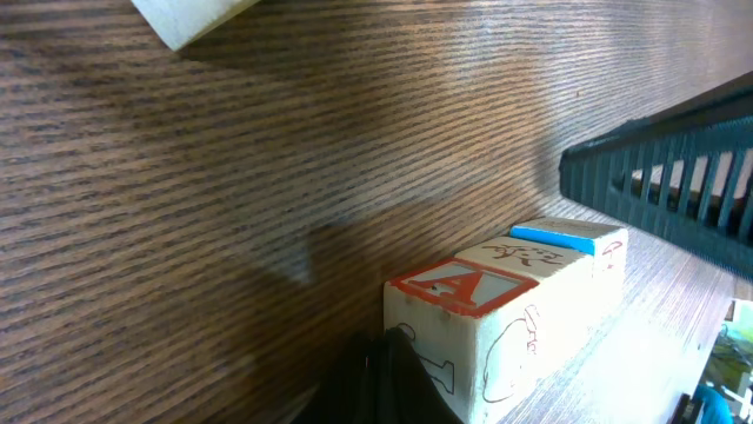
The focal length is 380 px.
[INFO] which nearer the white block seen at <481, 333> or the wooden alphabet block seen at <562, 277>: the white block
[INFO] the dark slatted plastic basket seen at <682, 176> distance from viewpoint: 0.114 meters
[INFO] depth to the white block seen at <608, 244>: 0.123 meters
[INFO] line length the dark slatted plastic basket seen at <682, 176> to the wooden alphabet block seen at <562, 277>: 0.051 meters
